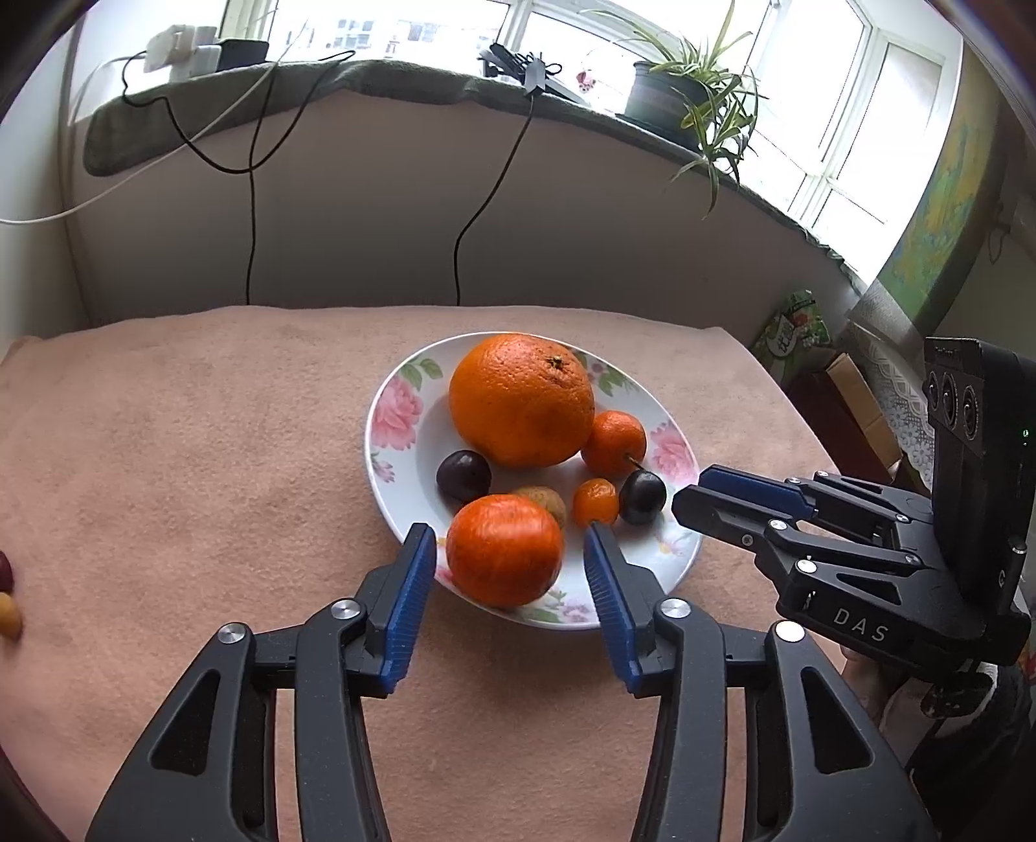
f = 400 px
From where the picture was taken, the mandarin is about 200 mm away.
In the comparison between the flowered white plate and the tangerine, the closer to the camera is the tangerine.
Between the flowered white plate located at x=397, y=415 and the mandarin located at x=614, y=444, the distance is 110 mm.
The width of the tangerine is 38 mm.
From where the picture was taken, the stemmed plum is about 182 mm away.
